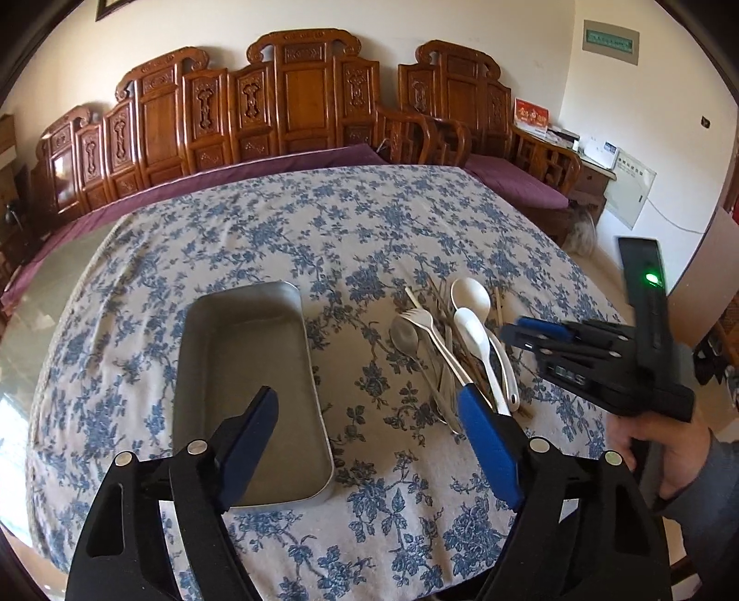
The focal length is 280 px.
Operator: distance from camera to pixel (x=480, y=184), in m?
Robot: 0.671 metres.
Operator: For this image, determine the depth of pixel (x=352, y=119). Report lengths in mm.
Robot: 1102 millimetres.
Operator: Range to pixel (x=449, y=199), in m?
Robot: 0.570 metres.
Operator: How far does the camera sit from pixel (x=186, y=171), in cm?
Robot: 100.2 centimetres.
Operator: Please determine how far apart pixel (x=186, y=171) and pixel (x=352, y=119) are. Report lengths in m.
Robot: 0.820 metres.
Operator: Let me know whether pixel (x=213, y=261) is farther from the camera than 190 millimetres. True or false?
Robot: True.
